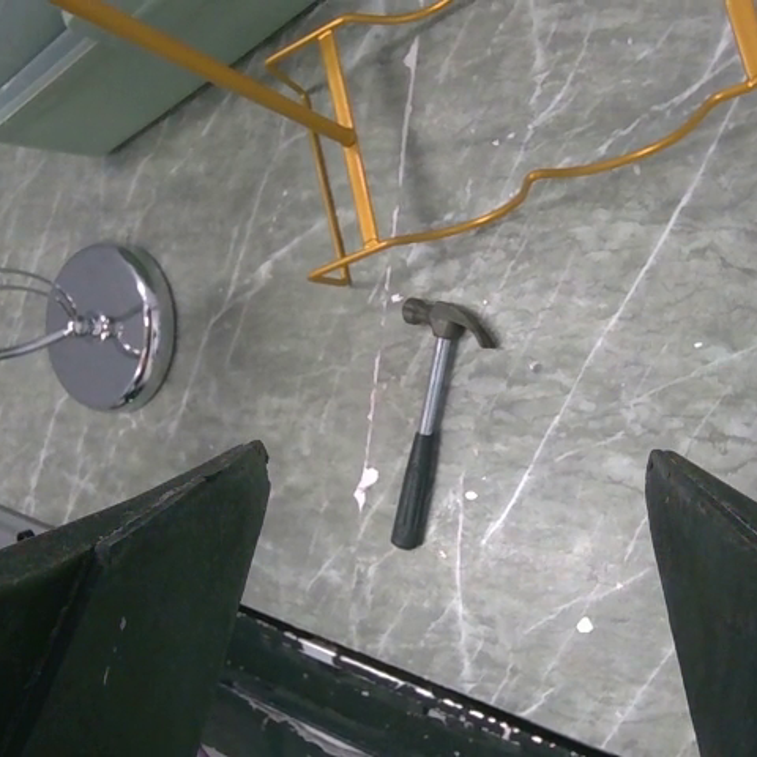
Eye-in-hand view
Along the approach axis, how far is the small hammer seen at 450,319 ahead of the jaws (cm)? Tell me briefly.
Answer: 22.5 centimetres more.
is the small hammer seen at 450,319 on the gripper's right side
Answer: nope
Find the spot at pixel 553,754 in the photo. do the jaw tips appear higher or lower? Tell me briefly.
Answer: The jaw tips are higher in the photo.
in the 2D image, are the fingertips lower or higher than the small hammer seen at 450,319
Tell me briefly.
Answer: The fingertips are lower in the 2D image.
